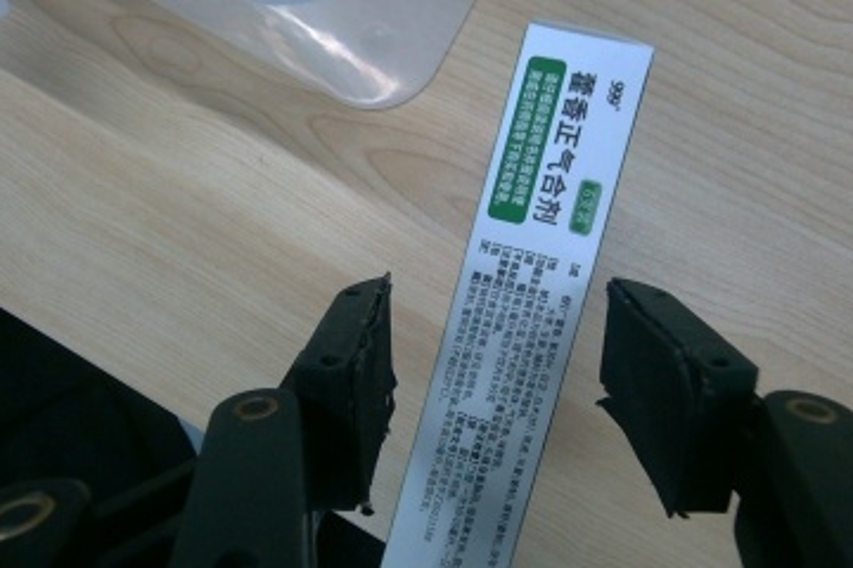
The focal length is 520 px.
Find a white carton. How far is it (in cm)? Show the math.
Pixel: (522, 320)
Edges: (456, 290), (577, 322)
Apparent size = √((577 - 456)² + (322 - 290)²) = 125 px
Real size ≈ 2.7 cm
Distance from the camera = focal length · real size / apparent size = 520 · 2.7 / 125 = 11.2 cm
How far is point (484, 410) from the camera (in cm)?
11.1
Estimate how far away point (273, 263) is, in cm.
21.0
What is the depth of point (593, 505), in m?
0.198
